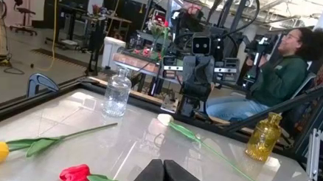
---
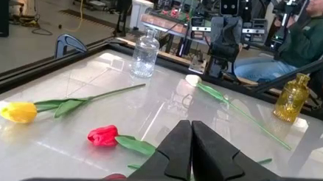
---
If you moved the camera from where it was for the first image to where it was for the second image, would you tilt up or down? Down
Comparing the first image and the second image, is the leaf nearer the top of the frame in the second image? Yes
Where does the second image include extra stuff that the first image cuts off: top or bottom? Bottom
